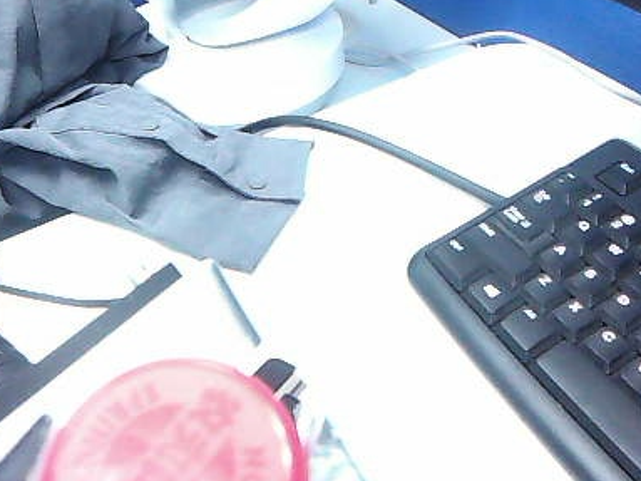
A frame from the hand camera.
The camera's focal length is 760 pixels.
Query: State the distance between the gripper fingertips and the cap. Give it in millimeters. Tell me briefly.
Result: About 13 millimeters from the cap.
